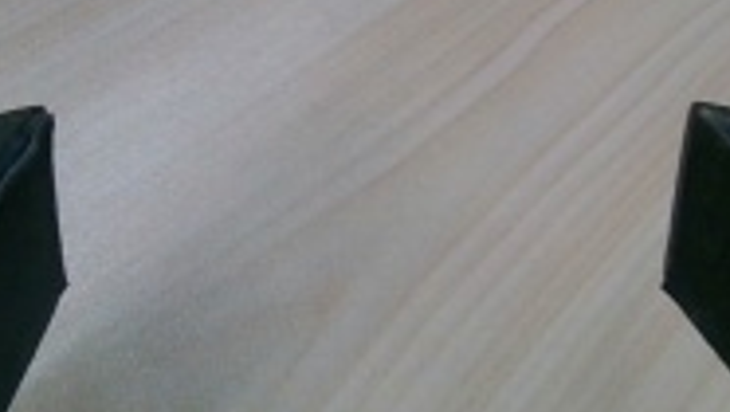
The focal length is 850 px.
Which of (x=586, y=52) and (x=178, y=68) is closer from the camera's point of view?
(x=178, y=68)

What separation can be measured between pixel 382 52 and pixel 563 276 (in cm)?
5.7

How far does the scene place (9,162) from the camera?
0.269ft

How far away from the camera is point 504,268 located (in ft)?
0.547

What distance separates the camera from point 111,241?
0.471 ft

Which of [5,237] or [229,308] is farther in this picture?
[229,308]

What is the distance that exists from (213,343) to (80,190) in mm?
35

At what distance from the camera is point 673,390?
6.61 inches

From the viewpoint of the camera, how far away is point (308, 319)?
0.150 m

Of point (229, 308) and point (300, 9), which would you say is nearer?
point (229, 308)

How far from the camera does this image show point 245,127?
0.161 meters

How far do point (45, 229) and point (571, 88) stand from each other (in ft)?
0.431

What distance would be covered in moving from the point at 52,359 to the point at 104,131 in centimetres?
4.1

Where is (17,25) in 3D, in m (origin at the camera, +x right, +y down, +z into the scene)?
(-0.066, -0.034, 0.153)

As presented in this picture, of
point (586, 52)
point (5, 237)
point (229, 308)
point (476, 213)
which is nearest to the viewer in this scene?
point (5, 237)

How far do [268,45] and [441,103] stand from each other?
0.124 ft

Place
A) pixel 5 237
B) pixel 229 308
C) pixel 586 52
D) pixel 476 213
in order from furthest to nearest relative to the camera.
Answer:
1. pixel 586 52
2. pixel 476 213
3. pixel 229 308
4. pixel 5 237

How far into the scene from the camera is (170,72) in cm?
16.0

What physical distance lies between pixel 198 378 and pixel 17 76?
0.209 feet

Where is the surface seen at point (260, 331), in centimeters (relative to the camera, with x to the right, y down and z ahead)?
(-1.8, 2.1, 14.6)

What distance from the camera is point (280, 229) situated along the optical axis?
0.155 metres

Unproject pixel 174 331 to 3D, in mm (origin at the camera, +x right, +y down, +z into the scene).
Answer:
(-32, 21, 141)

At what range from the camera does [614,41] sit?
0.201m
